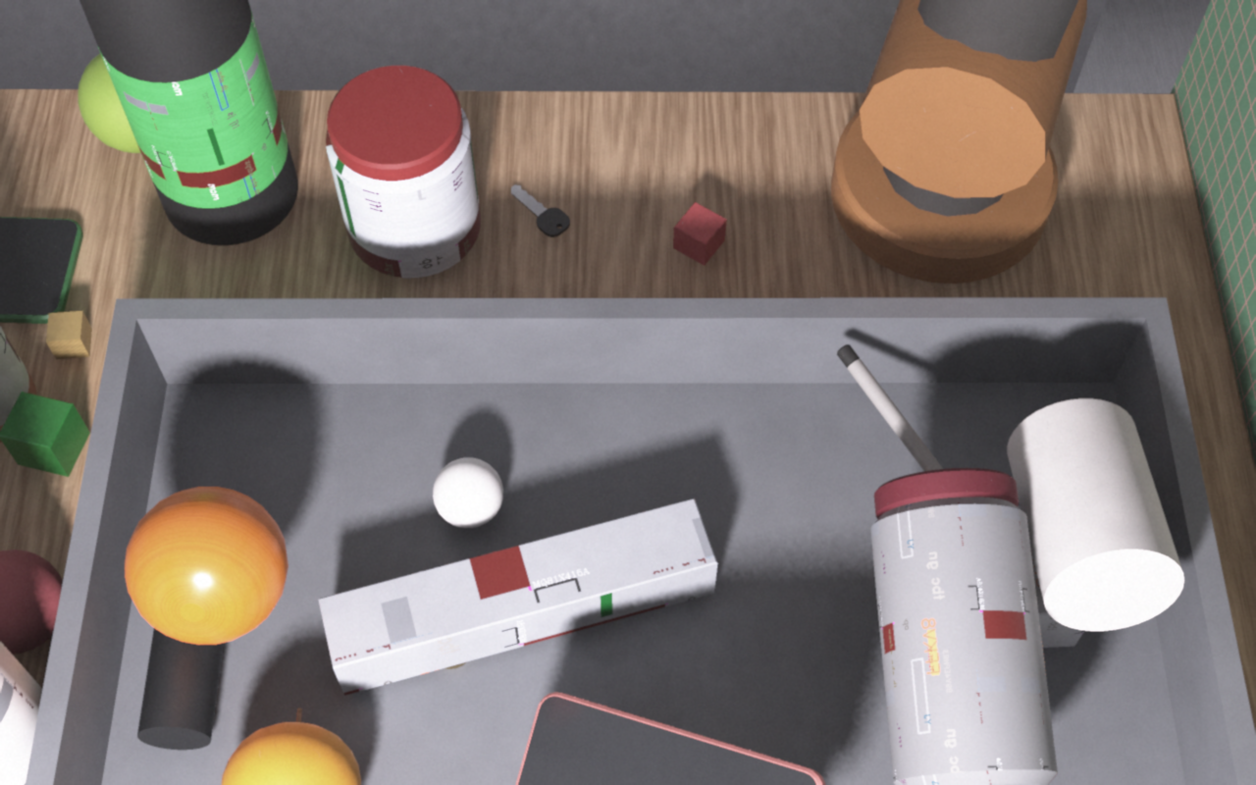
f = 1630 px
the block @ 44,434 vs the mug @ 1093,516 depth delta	12.9 centimeters.
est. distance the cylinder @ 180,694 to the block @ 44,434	18.5 centimeters.
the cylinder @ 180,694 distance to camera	84.6 centimeters.
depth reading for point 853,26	132.8 centimeters.
